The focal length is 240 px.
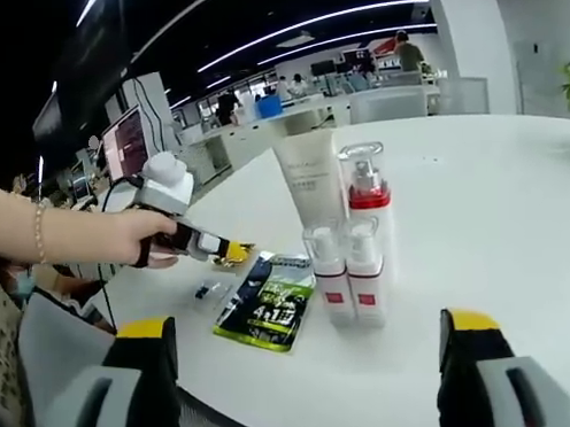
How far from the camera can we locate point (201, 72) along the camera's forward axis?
4694 mm

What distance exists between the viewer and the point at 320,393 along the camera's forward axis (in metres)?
0.172

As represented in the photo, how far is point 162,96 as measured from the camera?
3804mm

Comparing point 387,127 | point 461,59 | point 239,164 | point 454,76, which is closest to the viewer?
point 387,127

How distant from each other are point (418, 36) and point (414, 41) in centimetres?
19.8

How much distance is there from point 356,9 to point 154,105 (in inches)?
164.61

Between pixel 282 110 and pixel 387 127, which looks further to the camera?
pixel 282 110

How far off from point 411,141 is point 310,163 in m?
0.600

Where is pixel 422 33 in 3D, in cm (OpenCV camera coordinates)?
(295.8, -405.6, 360.7)

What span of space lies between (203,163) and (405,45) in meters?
3.900

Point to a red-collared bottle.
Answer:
(367,211)

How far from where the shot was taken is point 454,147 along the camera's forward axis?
52.3 centimetres

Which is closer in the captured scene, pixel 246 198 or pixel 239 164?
pixel 246 198

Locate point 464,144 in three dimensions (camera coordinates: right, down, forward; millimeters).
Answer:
(503, -197, 522)

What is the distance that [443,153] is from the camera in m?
0.511

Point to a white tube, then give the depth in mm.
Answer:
(309, 178), 213 mm

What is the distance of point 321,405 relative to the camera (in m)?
0.160

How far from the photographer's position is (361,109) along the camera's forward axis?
1.152m

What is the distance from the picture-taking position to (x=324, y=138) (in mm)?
193
